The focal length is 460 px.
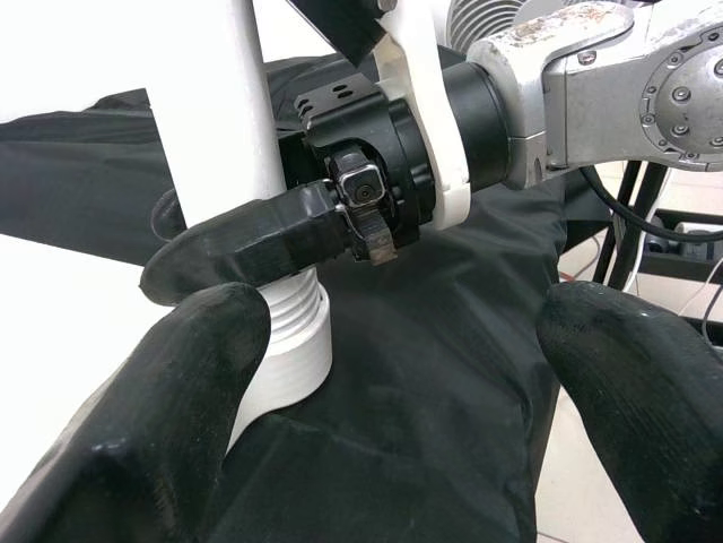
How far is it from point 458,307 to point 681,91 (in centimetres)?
12.6

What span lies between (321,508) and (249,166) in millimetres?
119

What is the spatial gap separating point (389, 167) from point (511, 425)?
0.12 metres

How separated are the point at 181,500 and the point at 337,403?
0.441 ft

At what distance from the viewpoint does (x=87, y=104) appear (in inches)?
22.76

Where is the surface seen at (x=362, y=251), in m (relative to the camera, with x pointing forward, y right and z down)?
(0.146, -0.001, -0.006)

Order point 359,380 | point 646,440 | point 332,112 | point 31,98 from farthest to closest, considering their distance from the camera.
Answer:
point 31,98 → point 359,380 → point 332,112 → point 646,440

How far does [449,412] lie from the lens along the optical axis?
187 mm

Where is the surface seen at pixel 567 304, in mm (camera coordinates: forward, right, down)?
(90, 40, 7)

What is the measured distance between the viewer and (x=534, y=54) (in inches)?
5.77

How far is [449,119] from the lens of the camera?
0.457 feet

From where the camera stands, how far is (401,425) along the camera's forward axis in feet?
0.60

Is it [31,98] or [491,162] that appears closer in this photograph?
[491,162]

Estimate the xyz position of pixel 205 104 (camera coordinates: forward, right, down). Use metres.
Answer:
(0.124, -0.044, -0.045)

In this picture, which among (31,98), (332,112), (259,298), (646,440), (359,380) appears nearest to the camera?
(646,440)

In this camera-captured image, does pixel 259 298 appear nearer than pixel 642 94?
Yes

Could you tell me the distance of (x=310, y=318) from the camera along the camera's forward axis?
0.17 metres

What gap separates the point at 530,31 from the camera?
0.498 feet

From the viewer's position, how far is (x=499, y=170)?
6.48 inches

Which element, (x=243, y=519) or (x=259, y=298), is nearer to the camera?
(x=259, y=298)

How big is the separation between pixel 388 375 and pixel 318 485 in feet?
0.18

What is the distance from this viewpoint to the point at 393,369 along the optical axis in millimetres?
205

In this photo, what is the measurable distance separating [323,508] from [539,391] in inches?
4.11
